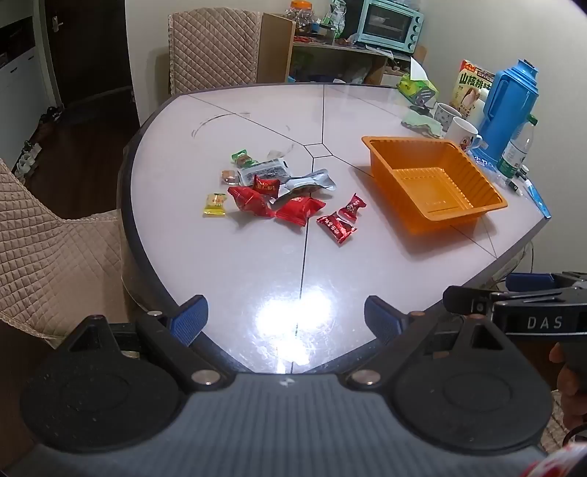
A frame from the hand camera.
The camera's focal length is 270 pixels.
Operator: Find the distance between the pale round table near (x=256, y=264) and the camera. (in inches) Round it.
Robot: about 14 inches
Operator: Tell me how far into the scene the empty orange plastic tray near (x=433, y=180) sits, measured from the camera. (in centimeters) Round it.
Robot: about 53 centimeters
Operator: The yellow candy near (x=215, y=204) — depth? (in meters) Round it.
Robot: about 0.40 meters
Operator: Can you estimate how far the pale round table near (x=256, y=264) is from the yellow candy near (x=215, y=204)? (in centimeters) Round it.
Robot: about 12 centimeters
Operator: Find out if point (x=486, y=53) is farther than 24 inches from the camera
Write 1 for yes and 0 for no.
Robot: 1
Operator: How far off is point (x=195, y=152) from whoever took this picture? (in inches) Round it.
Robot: about 19 inches
